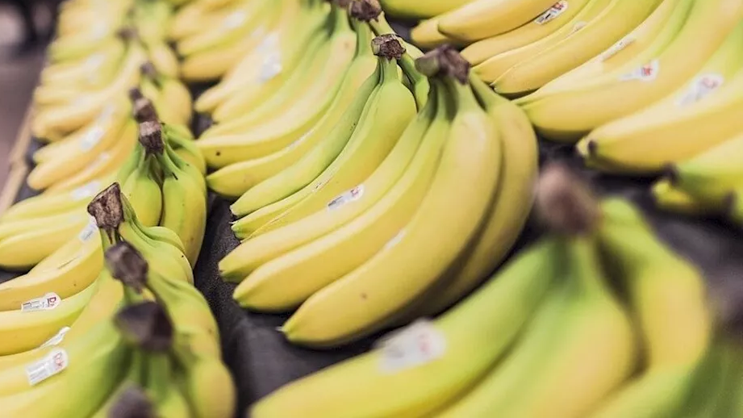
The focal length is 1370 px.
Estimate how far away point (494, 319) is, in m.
0.67
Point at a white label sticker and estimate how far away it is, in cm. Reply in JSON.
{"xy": [411, 347], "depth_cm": 67.3}
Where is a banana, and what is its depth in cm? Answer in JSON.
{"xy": [407, 244], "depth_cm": 74.4}
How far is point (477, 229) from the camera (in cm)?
74.2
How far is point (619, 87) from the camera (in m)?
0.80
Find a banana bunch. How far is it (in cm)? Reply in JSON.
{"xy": [96, 340], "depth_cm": 75.3}
